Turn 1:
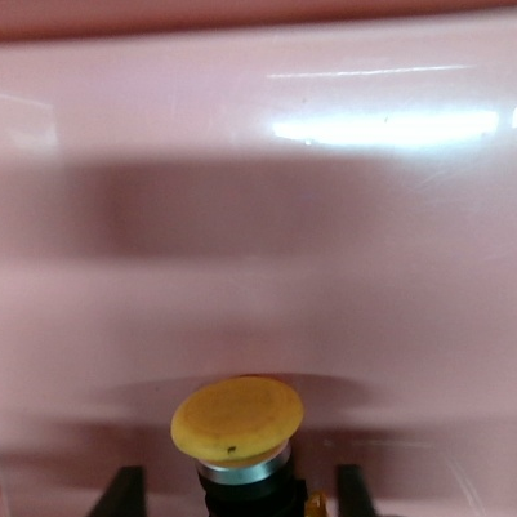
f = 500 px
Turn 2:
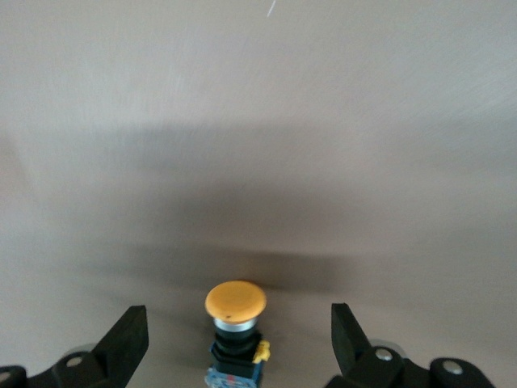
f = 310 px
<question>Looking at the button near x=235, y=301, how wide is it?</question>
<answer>about 4.0cm</answer>
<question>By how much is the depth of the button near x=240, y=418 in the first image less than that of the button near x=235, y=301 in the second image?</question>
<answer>5.4cm</answer>
